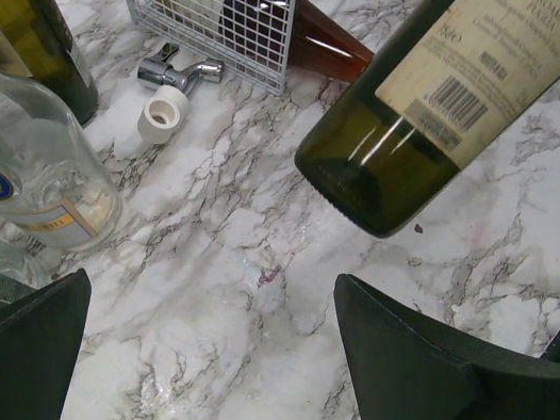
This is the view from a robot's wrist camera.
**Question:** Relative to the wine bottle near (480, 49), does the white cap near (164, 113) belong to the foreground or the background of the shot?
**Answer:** the background

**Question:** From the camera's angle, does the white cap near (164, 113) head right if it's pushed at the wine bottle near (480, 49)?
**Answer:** yes

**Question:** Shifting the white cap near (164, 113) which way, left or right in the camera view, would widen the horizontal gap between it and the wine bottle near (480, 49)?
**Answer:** left

